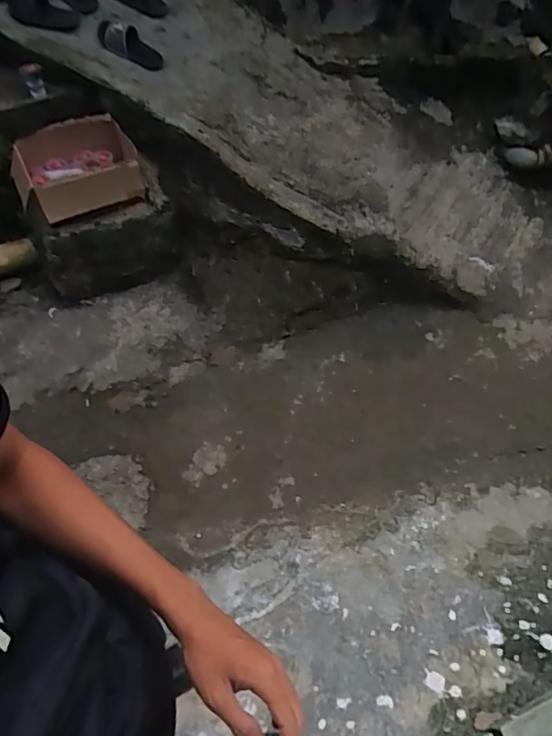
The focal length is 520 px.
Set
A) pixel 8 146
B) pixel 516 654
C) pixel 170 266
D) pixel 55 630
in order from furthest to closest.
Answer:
pixel 170 266 → pixel 8 146 → pixel 516 654 → pixel 55 630

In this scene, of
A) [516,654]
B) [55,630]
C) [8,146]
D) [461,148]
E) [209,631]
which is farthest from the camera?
[461,148]

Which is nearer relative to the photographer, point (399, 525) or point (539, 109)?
point (399, 525)

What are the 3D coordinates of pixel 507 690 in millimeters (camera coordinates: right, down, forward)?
(591, 821, 1329)

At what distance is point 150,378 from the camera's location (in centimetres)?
174.3

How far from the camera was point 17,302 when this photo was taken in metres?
1.787

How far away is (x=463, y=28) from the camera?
6.275ft

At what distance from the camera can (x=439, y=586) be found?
58.26 inches

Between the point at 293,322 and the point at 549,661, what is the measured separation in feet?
4.112

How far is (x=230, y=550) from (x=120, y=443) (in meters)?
0.484

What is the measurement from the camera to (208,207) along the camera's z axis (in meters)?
1.755

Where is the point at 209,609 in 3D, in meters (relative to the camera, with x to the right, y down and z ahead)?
(-0.063, 0.227, 0.488)

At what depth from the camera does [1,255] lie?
181.7cm

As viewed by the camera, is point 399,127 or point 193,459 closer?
point 193,459

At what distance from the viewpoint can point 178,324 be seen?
1.830 m

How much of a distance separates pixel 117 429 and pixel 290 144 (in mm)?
1120

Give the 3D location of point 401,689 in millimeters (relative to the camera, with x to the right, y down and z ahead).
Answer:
(320, 821, 1333)

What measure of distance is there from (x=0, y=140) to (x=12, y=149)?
6.6 cm

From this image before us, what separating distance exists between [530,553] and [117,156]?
5.858ft

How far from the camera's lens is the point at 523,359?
1933mm

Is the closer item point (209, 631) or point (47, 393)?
point (209, 631)

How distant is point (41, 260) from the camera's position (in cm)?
177.5

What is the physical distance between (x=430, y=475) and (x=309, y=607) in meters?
0.559
